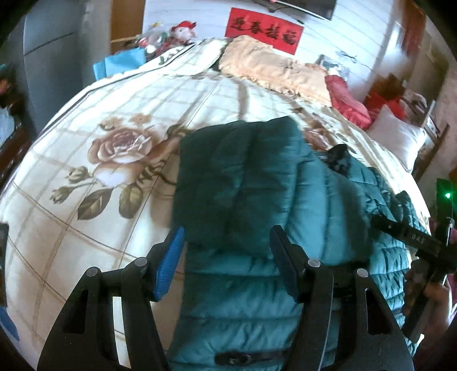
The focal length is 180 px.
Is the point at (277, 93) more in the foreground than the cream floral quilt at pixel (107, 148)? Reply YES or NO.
NO
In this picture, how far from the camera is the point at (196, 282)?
14.8 cm
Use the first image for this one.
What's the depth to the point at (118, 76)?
43.9 cm
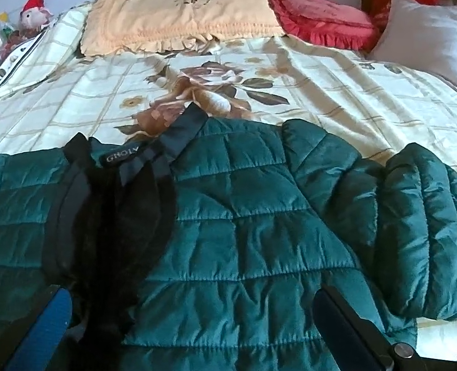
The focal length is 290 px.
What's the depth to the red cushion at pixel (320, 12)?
74.6 cm
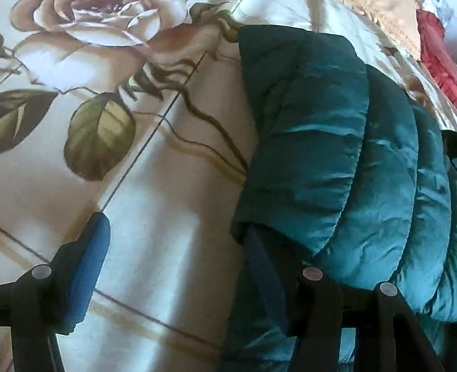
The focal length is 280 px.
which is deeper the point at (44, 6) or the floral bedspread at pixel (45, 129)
the point at (44, 6)
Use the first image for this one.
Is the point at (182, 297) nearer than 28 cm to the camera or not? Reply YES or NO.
YES
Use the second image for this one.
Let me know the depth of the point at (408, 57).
62.2 cm
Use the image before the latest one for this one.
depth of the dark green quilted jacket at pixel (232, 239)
21.1 cm
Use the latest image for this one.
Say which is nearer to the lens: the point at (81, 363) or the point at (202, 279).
the point at (81, 363)
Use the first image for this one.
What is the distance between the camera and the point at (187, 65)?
68.5 cm
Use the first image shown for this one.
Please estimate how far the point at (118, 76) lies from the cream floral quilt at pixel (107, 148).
38.5 cm
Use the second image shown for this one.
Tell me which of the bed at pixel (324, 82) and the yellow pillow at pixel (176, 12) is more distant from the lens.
the yellow pillow
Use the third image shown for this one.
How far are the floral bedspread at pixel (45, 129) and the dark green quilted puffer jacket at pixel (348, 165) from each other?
15.7 cm
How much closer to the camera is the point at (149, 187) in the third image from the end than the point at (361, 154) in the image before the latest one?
7.3 cm
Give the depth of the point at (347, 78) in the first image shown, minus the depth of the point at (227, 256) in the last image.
71.5 cm
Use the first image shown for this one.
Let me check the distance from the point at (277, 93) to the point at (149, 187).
60.1 cm
